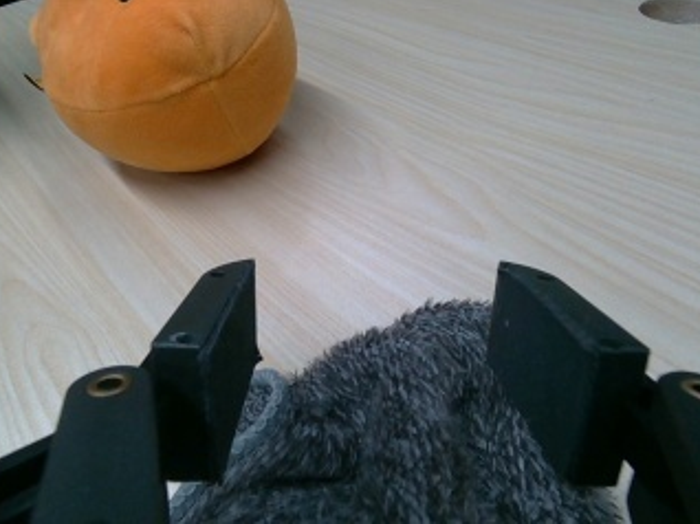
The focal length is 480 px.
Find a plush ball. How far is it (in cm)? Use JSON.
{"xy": [168, 67], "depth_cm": 19.7}
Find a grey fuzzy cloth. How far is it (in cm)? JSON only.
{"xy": [370, 415], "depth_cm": 12.1}
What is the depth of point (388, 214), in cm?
22.4
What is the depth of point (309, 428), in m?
0.122
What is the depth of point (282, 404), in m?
0.126
